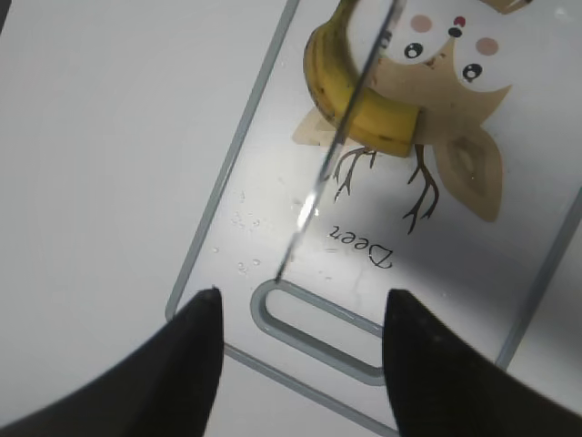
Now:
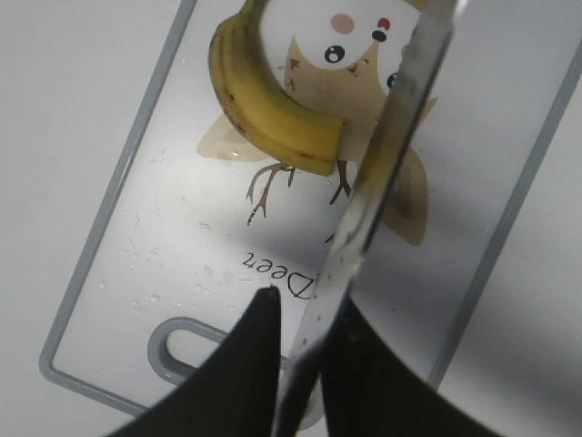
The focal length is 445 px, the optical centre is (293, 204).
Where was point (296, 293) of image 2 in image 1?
[376, 263]
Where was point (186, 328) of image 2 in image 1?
[283, 289]
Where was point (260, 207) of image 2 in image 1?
[345, 186]
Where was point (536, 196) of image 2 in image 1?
out of view
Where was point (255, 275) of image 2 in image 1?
[340, 245]
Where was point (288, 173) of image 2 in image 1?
[370, 156]
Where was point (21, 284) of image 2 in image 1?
[154, 247]
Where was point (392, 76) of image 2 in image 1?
[467, 67]
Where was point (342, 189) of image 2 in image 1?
[419, 170]
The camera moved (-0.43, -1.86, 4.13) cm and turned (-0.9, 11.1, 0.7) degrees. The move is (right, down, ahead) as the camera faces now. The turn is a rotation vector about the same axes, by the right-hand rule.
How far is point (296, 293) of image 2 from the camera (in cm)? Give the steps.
In image 1: (376, 263)
Lens distortion: small
Corrected for the turn = (376, 263) rotated by (0.9, -11.1, -0.7) degrees = (289, 254)
Disparity in y = 254 - 293 = -39 px
Pixels from centre = 254 - 204 = 50 px
Depth = (focal length * move down - pixels from centre * move ahead) / disparity = (445 * (-1.86) - 50 * 4.13) / (-39) = (-827.7 - 206.5) / (-39) = -1034.2 / (-39) = 26.5 cm
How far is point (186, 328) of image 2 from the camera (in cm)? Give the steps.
In image 1: (283, 289)
Lens distortion: small
Corrected for the turn = (283, 289) rotated by (0.9, -11.1, -0.7) degrees = (196, 284)
Disparity in y = 284 - 328 = -44 px
Pixels from centre = 284 - 204 = 80 px
Depth = (focal length * move down - pixels from centre * move ahead) / disparity = (445 * (-1.86) - 80 * 4.13) / (-44) = (-827.7 - 330.4) / (-44) = -1158.1 / (-44) = 26.3 cm
